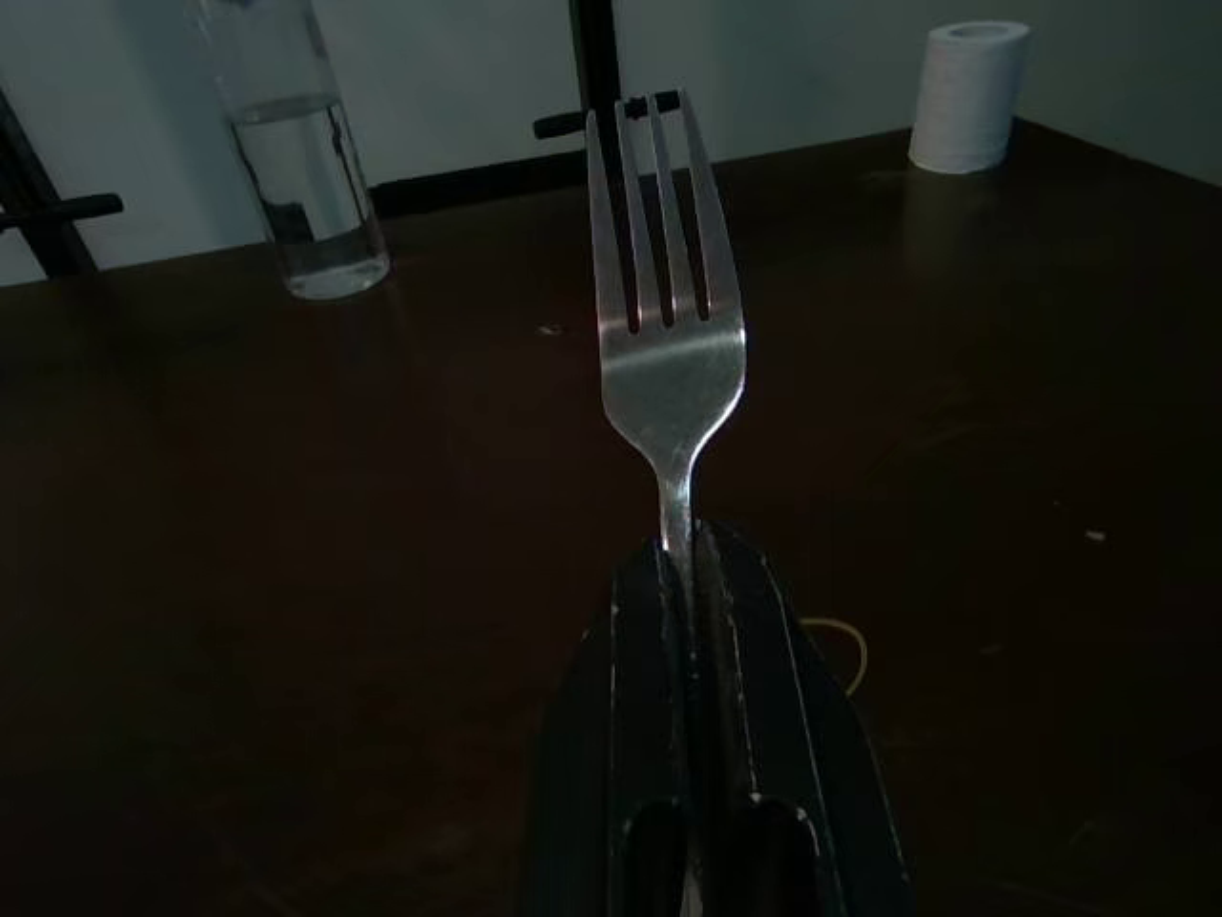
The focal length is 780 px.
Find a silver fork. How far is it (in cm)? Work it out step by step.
Position in the image: (673, 377)
Endpoints: (599, 355), (744, 345)
Apparent size = sqrt((744 - 599)^2 + (355 - 345)^2) = 145 px
Actual size: about 2.2 cm
Depth = focal length * actual size / apparent size = 780 * 2.2 / 145 = 11.8 cm
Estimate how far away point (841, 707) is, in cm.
7.5
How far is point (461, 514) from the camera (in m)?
0.324
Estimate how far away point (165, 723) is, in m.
0.251
